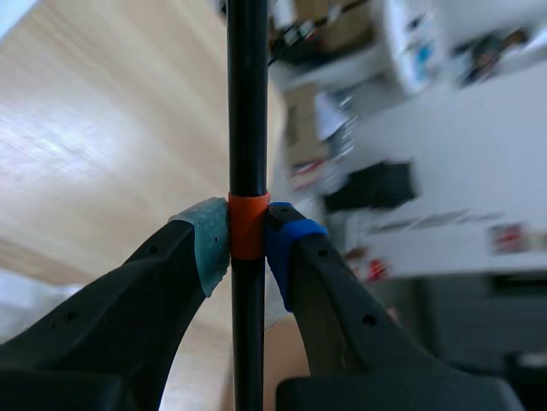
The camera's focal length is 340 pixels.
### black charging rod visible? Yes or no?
yes

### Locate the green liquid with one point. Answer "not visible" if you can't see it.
not visible

